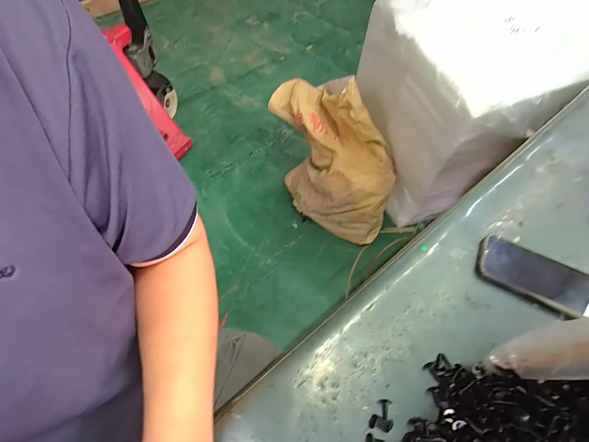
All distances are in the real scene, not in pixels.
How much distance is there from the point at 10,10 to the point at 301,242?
1222 mm

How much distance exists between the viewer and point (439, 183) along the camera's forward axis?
3.548ft

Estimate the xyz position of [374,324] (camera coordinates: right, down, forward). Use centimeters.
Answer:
(9.9, 12.8, 37.9)

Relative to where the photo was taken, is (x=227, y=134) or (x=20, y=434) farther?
(x=227, y=134)

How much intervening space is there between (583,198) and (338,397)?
498 mm

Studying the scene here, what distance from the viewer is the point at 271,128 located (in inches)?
65.95

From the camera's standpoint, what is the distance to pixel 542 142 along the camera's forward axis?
1.919 ft

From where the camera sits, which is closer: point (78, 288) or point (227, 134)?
point (78, 288)

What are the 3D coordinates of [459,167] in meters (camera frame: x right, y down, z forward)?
(0.544, -0.178, 1.005)

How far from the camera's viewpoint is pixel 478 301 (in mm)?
401

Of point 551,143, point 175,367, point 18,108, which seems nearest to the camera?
point 18,108

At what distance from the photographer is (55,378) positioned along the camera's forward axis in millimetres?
209

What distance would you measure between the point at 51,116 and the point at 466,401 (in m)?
0.426

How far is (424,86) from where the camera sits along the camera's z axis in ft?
3.073

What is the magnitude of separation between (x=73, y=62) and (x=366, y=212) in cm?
111.4

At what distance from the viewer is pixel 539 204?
0.478m

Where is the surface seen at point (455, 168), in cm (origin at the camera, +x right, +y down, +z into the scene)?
(53.2, -17.3, 100.4)

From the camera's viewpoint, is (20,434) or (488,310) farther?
(488,310)

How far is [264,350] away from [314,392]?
0.685ft

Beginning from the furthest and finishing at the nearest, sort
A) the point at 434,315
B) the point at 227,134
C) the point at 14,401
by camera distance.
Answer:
the point at 227,134 → the point at 434,315 → the point at 14,401

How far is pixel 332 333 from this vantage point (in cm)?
37.1

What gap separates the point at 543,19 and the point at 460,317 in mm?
1010

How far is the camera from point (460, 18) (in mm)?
981
